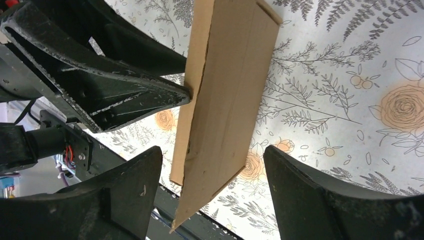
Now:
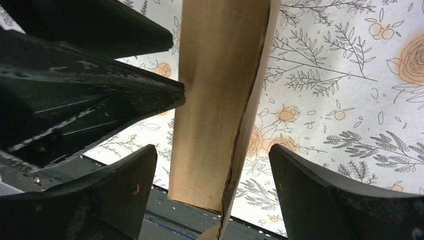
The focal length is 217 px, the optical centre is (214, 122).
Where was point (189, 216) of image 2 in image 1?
[201, 228]
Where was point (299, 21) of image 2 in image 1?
[292, 71]
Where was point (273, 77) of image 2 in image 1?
[272, 114]
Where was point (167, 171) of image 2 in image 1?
hidden
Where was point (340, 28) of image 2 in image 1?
[325, 78]
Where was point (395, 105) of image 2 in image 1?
[381, 147]
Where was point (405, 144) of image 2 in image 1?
[396, 187]
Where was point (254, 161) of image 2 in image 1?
[256, 185]
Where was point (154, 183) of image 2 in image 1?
[176, 193]
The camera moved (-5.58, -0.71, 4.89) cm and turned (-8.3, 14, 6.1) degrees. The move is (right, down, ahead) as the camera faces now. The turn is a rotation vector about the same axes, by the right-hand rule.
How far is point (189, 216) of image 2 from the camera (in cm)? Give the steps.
Match in image 1: (201, 228)
Lens distortion: small
Without the rotation = (201, 228) rotated by (8.3, -14, -6.1) degrees = (158, 198)
Shift in x = 158 - 189 = -31 px
Pixels from centre = 158 - 214 = -56 px
Depth = (focal length * move right - pixels from centre * move ahead) / shift = (217 * (-5.58) - (-56) * 4.89) / (-31) = (-1210.86 - (-273.84)) / (-31) = -937.02 / (-31) = 30.2 cm
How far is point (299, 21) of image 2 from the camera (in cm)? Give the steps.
Match in image 1: (292, 71)
Lens distortion: small
Without the rotation = (292, 71) rotated by (8.3, -14, -6.1) degrees = (231, 35)
Shift in x = 231 - 299 = -68 px
Pixels from centre = 231 - 214 = 17 px
Depth = (focal length * move right - pixels from centre * move ahead) / shift = (217 * (-5.58) - 17 * 4.89) / (-68) = (-1210.86 - 83.13) / (-68) = -1293.99 / (-68) = 19.0 cm
